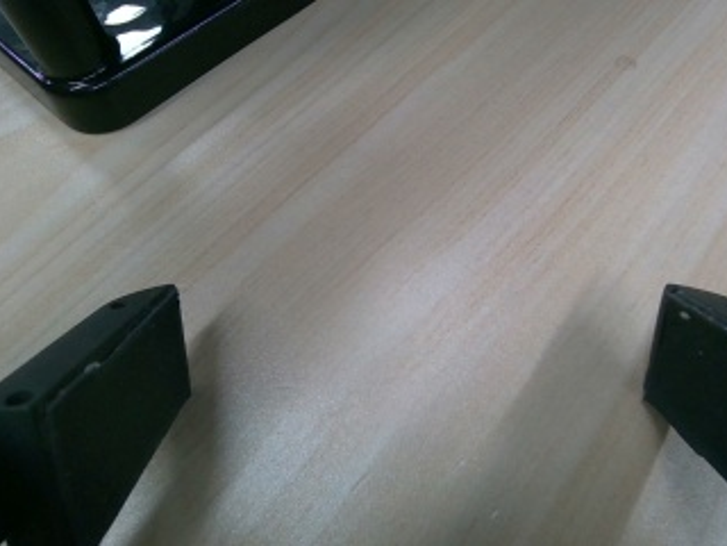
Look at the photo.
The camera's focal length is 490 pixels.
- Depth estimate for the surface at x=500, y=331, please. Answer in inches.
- Roughly 4.1 inches.
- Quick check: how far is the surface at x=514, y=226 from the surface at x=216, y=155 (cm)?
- My estimate is 7.6 centimeters.
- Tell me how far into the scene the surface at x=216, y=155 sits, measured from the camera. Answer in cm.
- 12.5 centimeters, roughly.
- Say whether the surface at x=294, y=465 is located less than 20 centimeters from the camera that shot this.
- yes
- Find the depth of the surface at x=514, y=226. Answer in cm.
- It's about 11.6 centimeters away.
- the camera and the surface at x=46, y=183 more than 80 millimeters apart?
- yes
